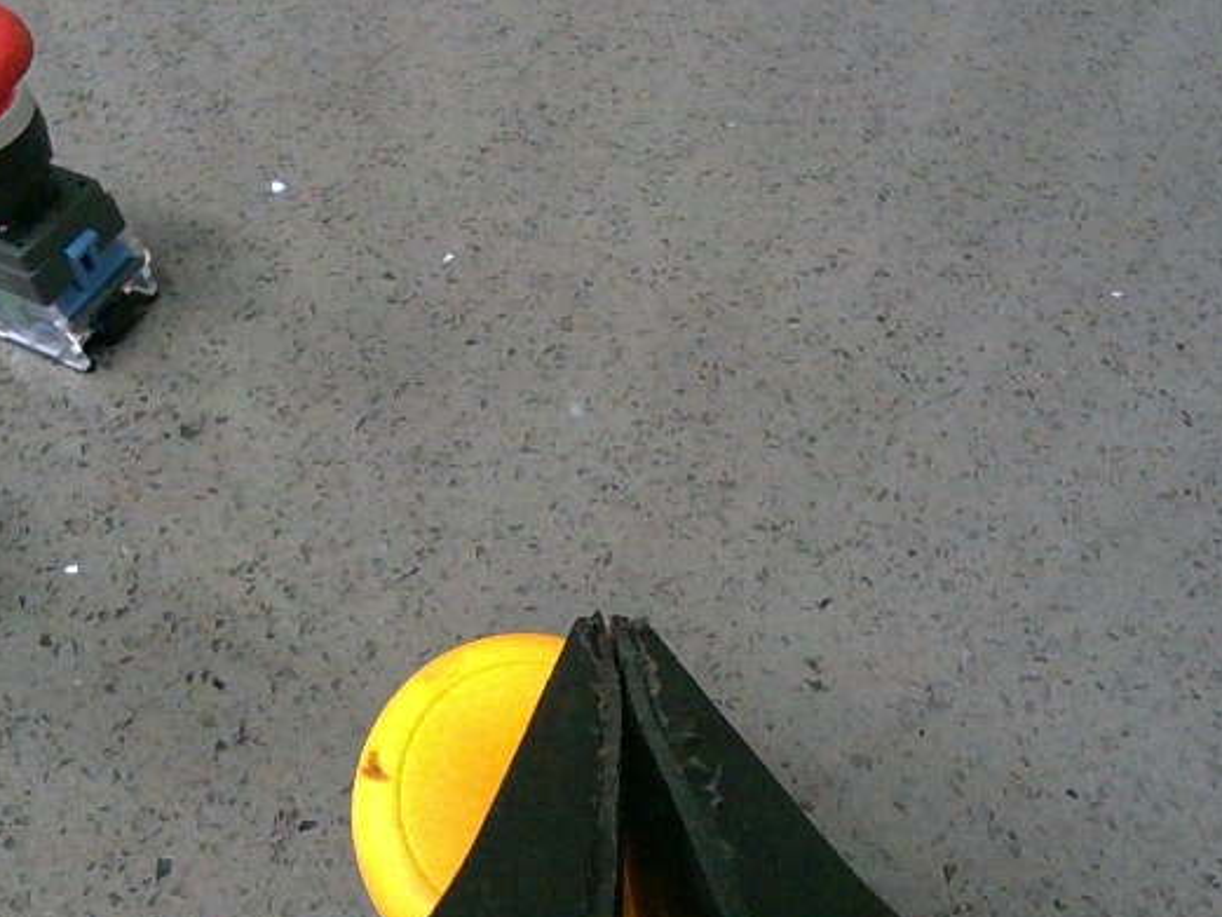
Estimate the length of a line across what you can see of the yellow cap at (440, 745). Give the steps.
Physical size ≈ 3.1 cm
Opposite edges: (370, 898), (491, 638)
Size in the image = √((491 − 370)² + (898 − 638)²) = 287 px
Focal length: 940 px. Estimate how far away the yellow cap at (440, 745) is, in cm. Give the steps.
Depth = focal length × physical size / size in the image = 940 × 3.1 / 287 = 10.2 cm
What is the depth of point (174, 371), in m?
0.226
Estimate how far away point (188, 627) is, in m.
0.190
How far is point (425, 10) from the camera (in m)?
0.310
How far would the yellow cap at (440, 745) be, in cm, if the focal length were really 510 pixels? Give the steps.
Depth = focal length × physical size / size in the image = 510 × 3.1 / 287 = 5.5 cm
